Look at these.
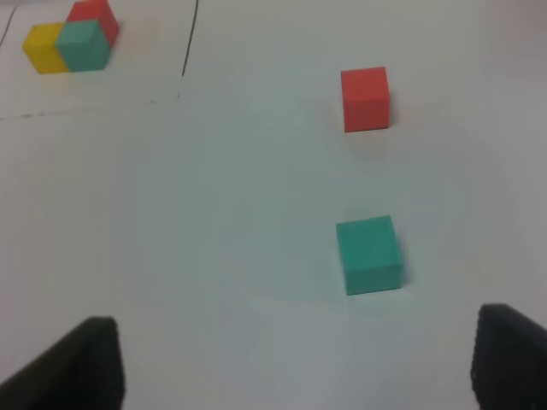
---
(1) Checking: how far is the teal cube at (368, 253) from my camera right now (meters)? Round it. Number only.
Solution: 0.37
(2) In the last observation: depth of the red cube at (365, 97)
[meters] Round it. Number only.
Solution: 0.45
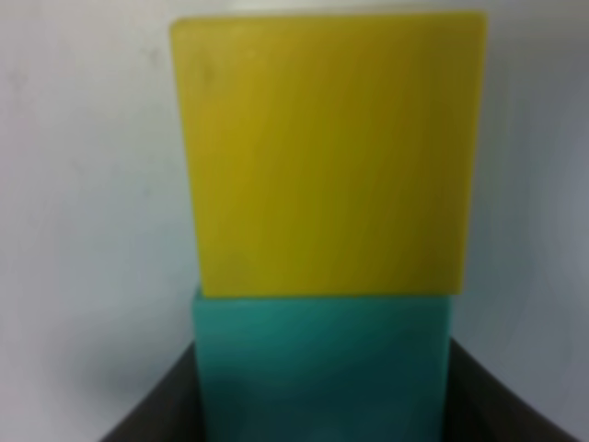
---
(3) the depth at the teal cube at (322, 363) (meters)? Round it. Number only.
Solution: 0.10
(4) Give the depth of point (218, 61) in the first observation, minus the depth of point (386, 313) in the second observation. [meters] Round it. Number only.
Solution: 0.49
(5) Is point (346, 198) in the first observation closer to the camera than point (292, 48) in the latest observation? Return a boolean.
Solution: False
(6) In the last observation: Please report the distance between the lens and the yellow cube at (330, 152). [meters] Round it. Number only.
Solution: 0.08
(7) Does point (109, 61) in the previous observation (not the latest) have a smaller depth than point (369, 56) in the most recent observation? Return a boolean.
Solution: False
